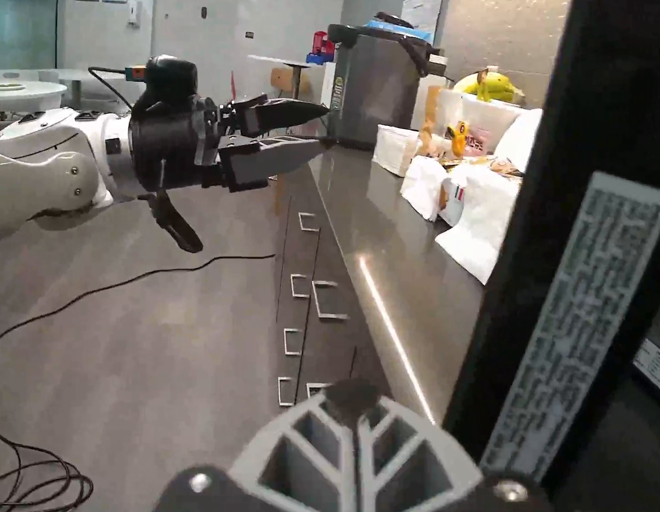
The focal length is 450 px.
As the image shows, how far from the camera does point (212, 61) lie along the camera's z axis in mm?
5062

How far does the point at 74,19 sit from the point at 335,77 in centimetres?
434.9

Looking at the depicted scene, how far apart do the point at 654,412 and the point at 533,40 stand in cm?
115.8

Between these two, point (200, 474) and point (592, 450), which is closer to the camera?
point (200, 474)

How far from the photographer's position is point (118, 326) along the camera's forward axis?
177.9 centimetres

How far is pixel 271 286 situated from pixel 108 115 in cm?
189.5

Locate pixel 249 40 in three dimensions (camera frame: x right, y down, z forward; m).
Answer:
(-0.914, -2.443, 4.973)

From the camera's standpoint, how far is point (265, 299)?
2.14 metres

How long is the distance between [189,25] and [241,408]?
15.543 ft

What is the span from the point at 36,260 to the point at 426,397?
244.0 cm

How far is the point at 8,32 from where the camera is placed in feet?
11.12

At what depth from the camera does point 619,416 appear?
0.32 meters

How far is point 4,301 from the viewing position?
1.81 meters

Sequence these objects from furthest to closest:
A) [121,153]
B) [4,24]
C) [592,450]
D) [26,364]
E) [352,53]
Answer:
1. [4,24]
2. [26,364]
3. [352,53]
4. [121,153]
5. [592,450]

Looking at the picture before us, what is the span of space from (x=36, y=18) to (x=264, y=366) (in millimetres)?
4149

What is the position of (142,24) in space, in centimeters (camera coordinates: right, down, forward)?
(-195.2, -240.2, 446.2)

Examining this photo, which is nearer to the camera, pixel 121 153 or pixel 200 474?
pixel 200 474

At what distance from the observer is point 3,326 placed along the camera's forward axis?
65.01 inches

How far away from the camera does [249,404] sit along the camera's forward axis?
1453 mm

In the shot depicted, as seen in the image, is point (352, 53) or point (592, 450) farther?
point (352, 53)

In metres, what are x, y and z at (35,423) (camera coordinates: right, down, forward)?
(-0.892, 0.496, 1.248)

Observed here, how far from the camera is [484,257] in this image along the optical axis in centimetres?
53.3

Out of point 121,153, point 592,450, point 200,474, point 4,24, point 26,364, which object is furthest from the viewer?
point 4,24
